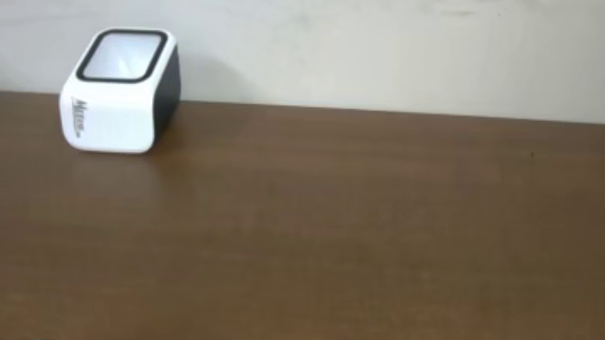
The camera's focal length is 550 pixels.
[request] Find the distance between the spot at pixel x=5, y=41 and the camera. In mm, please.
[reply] ~651 mm.
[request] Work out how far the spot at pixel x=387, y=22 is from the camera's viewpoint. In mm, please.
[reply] ~583 mm.
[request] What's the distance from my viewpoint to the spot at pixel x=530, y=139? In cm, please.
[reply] ~56.1 cm.
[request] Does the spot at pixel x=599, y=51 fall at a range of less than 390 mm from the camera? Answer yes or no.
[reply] No.
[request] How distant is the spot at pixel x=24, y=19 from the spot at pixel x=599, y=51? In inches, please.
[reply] ~25.2 in.
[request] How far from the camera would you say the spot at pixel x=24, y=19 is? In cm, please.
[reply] ~63.4 cm.
